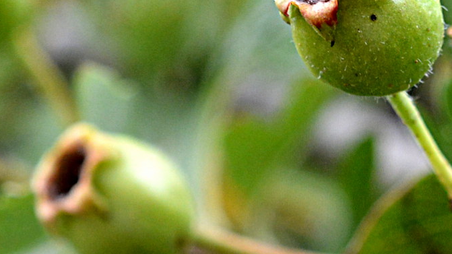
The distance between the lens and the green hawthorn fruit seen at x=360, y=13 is 3.0 inches.
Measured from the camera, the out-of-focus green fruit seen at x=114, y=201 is 3.7 inches away.
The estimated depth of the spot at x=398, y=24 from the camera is 3.0 inches.
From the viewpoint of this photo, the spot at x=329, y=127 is 5.8 inches away.
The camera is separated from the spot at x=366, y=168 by 4.6 inches.
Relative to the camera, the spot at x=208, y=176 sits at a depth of 5.1 inches.
